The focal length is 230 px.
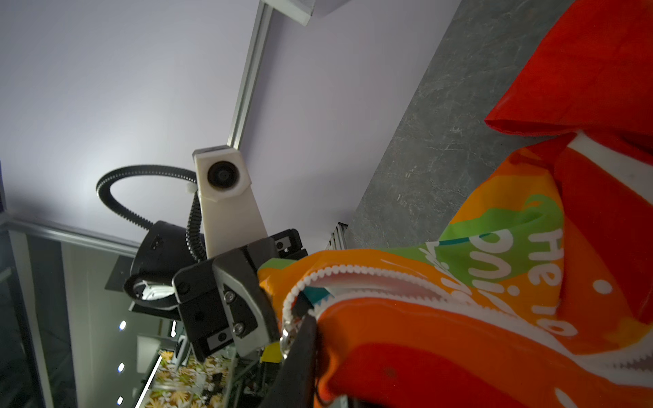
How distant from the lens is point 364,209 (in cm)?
62.5

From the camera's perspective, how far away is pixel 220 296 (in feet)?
0.534

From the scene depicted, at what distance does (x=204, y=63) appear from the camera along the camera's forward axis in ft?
1.759

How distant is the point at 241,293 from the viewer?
5.25 inches

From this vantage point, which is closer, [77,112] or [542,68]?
[542,68]

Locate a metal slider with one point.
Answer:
(288, 335)

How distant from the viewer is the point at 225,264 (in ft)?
0.499

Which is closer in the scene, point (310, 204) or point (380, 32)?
point (380, 32)

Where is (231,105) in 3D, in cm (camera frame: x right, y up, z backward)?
(-24.8, 21.6, -57.8)

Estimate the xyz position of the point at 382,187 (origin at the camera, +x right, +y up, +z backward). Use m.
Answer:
(0.129, 0.022, -0.569)

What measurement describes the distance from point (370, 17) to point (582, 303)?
1.923 ft

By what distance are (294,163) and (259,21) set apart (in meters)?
0.316

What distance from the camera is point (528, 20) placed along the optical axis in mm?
313

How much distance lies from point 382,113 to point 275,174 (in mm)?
339

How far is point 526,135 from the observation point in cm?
23.2

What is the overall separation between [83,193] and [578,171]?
1010 mm

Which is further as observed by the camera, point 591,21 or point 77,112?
point 77,112

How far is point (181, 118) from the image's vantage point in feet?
1.914
